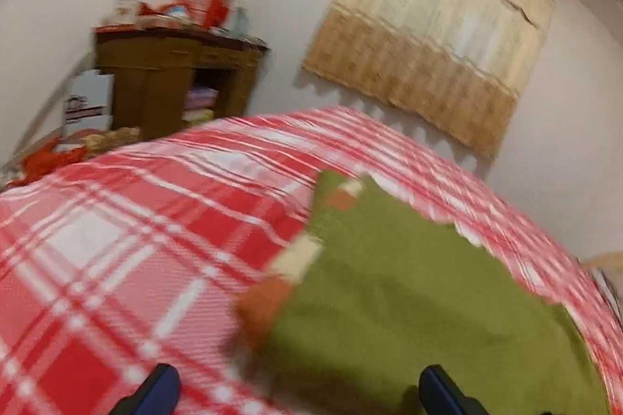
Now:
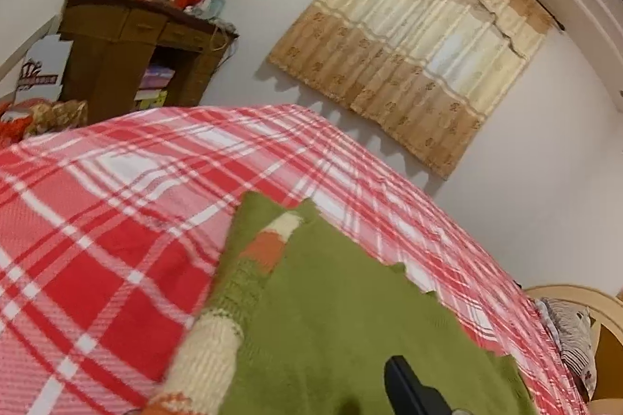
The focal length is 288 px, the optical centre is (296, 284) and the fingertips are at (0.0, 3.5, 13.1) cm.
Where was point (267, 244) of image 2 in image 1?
[341, 197]
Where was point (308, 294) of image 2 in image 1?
[378, 229]
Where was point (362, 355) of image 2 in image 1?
[423, 271]
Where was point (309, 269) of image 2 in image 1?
[376, 215]
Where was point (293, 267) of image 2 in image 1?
[363, 212]
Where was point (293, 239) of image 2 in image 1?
[359, 196]
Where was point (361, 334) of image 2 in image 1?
[421, 259]
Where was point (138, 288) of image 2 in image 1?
[257, 225]
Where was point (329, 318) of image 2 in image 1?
[395, 245]
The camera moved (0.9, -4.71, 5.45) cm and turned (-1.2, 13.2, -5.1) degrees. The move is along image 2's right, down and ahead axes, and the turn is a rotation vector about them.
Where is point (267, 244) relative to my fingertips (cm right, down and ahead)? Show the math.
Same point in image 1: (341, 197)
Lens distortion: small
With the camera's turn undone = (341, 197) rotated by (1.2, -13.2, 5.1) degrees = (282, 193)
Parallax in y = 193 - 244 = -51 px
Pixels from centre = 193 - 284 = -91 px
Depth = (focal length × move down - pixels from centre × move ahead) / parallax = (288 × (-4.71) - (-91) × 5.45) / (-51) = (-1356.48 - (-495.95)) / (-51) = -860.53 / (-51) = 16.9 cm
Right of the camera = (x - centre x) × depth / focal length = (267 - 296) × 16.9 / 288 = -1.7 cm
Down from the camera = (y - centre y) × depth / focal length = (244 - 284) × 16.9 / 288 = -2.3 cm
Offset = (right, down, depth) - fingertips = (-1.7, -2.3, 16.9) - (0.0, 3.5, 13.1) = (-1.7, -5.8, 3.8) cm
If I closed now, would that point be between the fingertips? no
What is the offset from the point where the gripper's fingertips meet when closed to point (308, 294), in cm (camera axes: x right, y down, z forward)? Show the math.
Same point in image 1: (378, 229)
Lens distortion: small
With the camera's turn undone = (378, 229) rotated by (1.2, -13.2, 5.1) degrees = (314, 229)
Parallax in y = 229 - 294 = -65 px
Pixels from centre = 229 - 284 = -55 px
Depth = (focal length × move down - pixels from centre × move ahead) / parallax = (288 × (-4.71) - (-55) × 5.45) / (-65) = (-1356.48 - (-299.75)) / (-65) = -1056.73 / (-65) = 16.3 cm
Right of the camera = (x - centre x) × depth / focal length = (308 - 296) × 16.3 / 288 = 0.7 cm
Down from the camera = (y - centre y) × depth / focal length = (294 - 284) × 16.3 / 288 = 0.6 cm
Offset = (right, down, depth) - fingertips = (0.7, 0.6, 16.3) - (0.0, 3.5, 13.1) = (0.7, -2.9, 3.2) cm
If I closed now, would that point be between the fingertips? no
